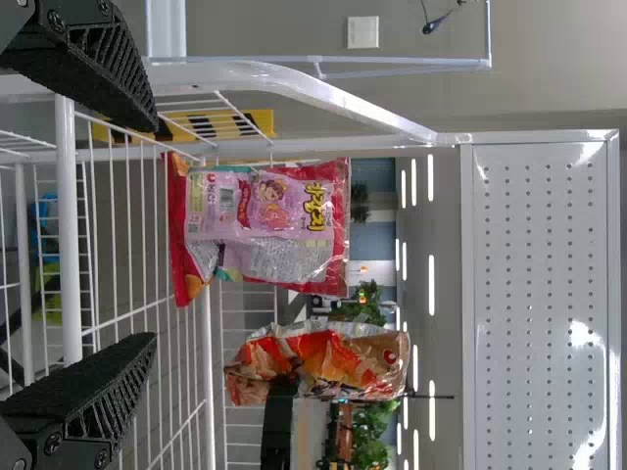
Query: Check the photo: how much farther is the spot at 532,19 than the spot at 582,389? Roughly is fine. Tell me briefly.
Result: The spot at 532,19 is farther by 91 centimeters.
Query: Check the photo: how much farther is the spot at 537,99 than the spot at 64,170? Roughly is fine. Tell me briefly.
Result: The spot at 537,99 is farther by 114 centimeters.
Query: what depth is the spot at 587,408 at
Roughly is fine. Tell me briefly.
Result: 48 centimeters, roughly.
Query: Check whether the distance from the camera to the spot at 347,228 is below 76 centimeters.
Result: Yes
